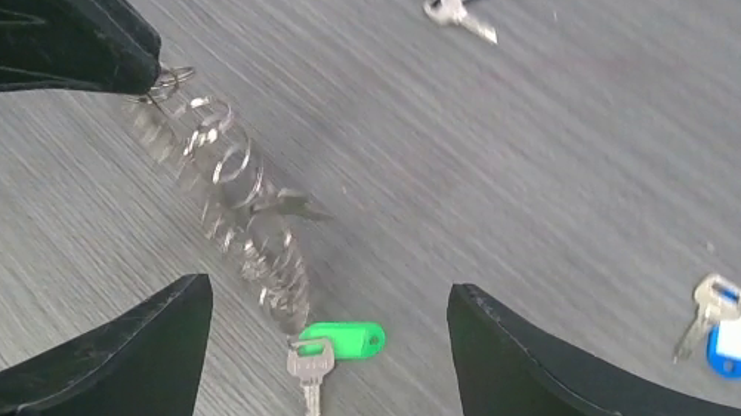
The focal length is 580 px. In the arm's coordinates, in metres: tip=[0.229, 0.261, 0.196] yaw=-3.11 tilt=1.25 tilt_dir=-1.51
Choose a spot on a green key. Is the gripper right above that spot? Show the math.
Green key: at (358, 341)
Spot straight below the gripper: (354, 378)
Error right in the image ~ 0.004 m
Error up in the image ~ 0.019 m
Image right, in the arm's axes = (cos(yaw), sin(yaw)) = (cos(-3.11), sin(-3.11)) = (-1.000, -0.032)
Image up, in the arm's axes = (-sin(yaw), cos(yaw)) = (0.032, -1.000)
Move = error right * image right + error up * image up = 0.004 * (-1.000, -0.032) + 0.019 * (0.032, -1.000) = (-0.003, -0.019) m
Goal = tip + move = (0.229, 0.261) + (-0.003, -0.019) = (0.226, 0.242) m
Length of the move = sqrt((-0.003)**2 + (-0.019)**2) = 0.019 m
Lined up (within 0.02 m)? 0.019 < 0.02, so yes
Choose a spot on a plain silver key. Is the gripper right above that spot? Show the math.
Plain silver key: at (309, 367)
Spot straight below the gripper: (354, 378)
Error right in the image ~ -0.024 m
Error up in the image ~ 0.006 m
Image right, in the arm's axes = (cos(yaw), sin(yaw)) = (cos(-3.11), sin(-3.11)) = (-1.000, -0.032)
Image up, in the arm's axes = (-sin(yaw), cos(yaw)) = (0.032, -1.000)
Move = error right * image right + error up * image up = -0.024 * (-1.000, -0.032) + 0.006 * (0.032, -1.000) = (0.024, -0.005) m
Goal = tip + move = (0.229, 0.261) + (0.024, -0.005) = (0.253, 0.256) m
Length of the move = sqrt(0.024**2 + (-0.005)**2) = 0.025 m
Lined up (within 0.02 m)? 0.025 >= 0.02, so no
